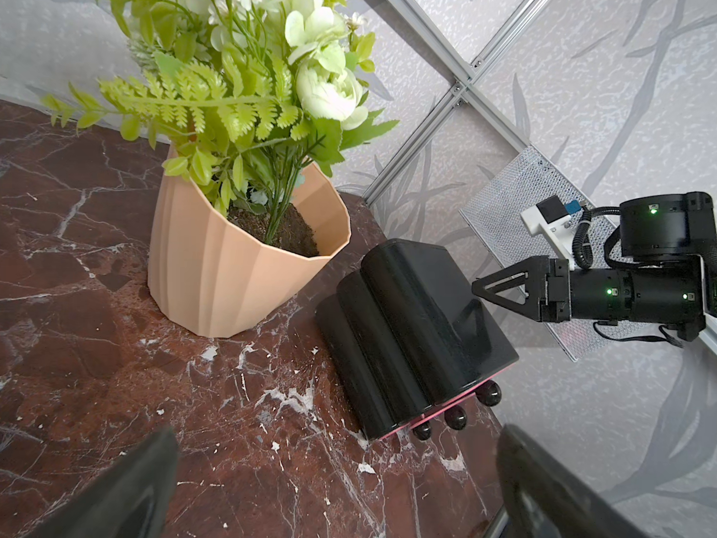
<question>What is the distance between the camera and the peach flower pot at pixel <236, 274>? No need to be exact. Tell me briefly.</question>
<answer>The depth is 11 inches.</answer>
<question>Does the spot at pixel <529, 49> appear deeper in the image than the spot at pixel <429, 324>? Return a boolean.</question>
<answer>True</answer>
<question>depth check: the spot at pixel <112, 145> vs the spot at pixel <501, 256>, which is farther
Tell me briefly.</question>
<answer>My answer is the spot at pixel <501, 256>.</answer>
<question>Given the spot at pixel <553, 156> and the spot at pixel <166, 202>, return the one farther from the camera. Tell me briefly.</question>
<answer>The spot at pixel <553, 156> is the farther one.</answer>
